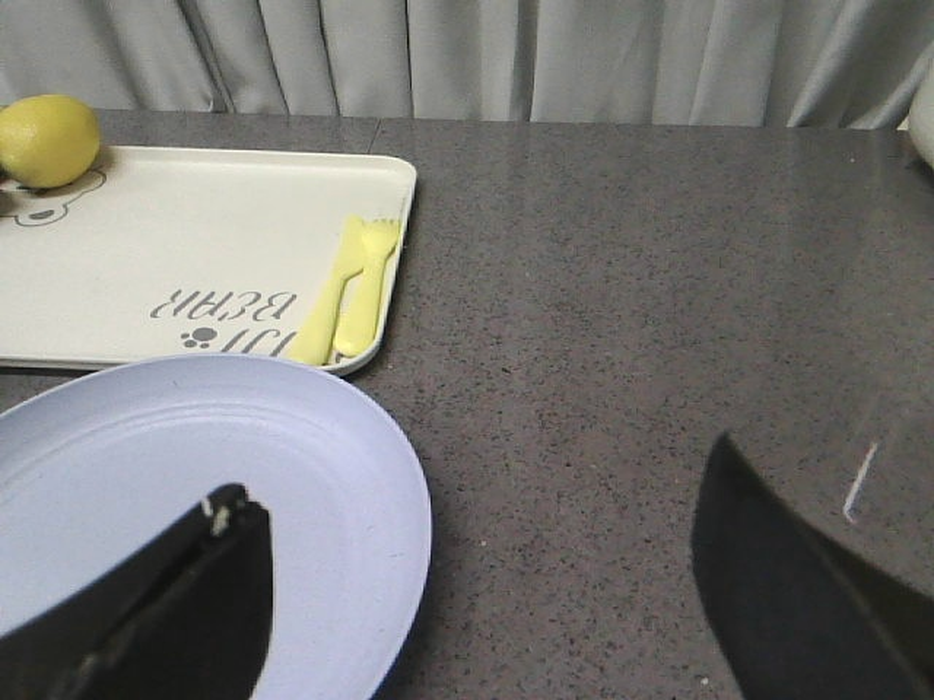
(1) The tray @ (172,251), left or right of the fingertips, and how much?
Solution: left 20 cm
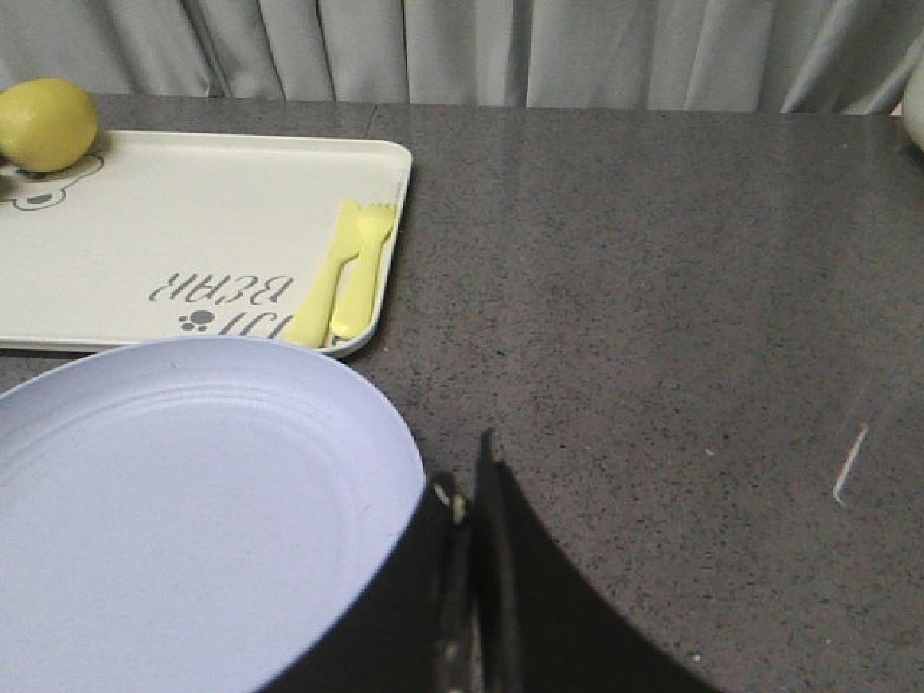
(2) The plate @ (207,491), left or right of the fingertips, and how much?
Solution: left 12 cm
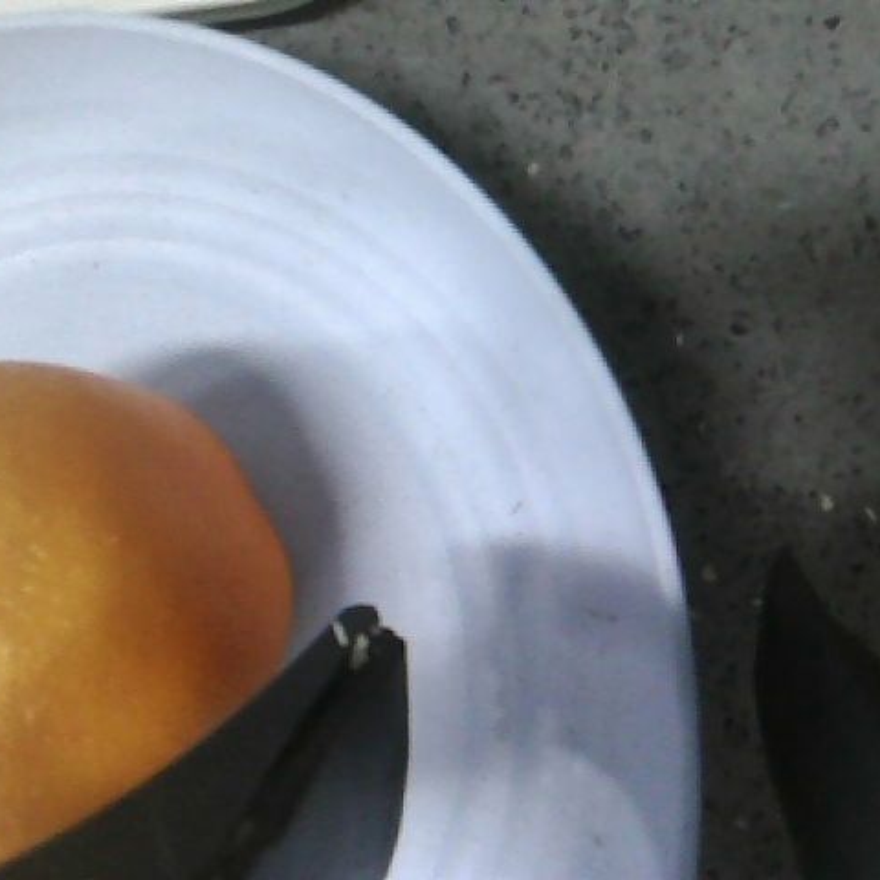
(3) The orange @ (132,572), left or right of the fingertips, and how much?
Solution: left 6 cm
